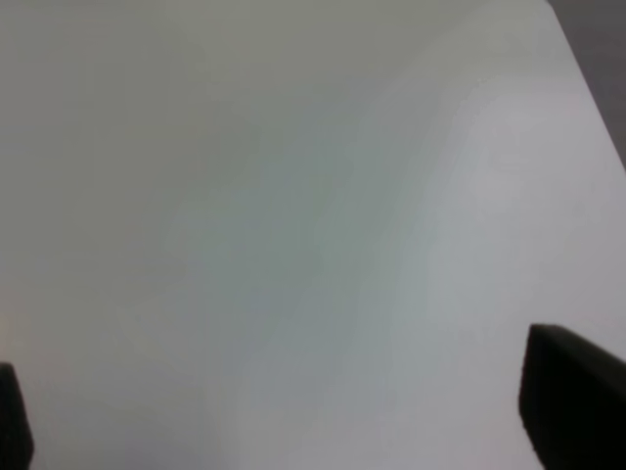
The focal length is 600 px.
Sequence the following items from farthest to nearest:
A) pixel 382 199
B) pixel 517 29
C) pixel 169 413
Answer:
pixel 517 29
pixel 382 199
pixel 169 413

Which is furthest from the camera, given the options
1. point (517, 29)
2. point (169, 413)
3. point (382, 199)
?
point (517, 29)

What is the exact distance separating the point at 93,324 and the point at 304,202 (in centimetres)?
17.5

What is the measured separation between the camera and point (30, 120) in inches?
18.99

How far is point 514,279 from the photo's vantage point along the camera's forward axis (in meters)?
0.441

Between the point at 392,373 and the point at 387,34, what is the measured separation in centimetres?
34.7

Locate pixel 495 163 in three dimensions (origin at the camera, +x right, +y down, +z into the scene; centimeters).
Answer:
(14.7, -7.1, 50.4)

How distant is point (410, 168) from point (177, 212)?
0.622 feet

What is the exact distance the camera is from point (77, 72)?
515mm

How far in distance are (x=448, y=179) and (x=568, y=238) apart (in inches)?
4.02

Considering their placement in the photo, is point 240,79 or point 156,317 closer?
point 156,317

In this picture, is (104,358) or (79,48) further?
(79,48)

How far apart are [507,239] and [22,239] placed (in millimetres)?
353

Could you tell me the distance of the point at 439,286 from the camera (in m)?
0.432

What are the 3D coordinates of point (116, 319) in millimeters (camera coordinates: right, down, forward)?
(-133, 47, 396)

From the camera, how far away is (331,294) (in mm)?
421

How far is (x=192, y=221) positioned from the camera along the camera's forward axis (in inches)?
17.49

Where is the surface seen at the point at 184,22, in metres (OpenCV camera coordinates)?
(-0.126, -0.210, 0.564)

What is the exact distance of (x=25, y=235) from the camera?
16.73 inches

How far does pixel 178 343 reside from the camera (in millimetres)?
391

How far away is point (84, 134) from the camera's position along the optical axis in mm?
480

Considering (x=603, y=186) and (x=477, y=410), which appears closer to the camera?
(x=477, y=410)

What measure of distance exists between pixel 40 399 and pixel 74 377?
2.2cm
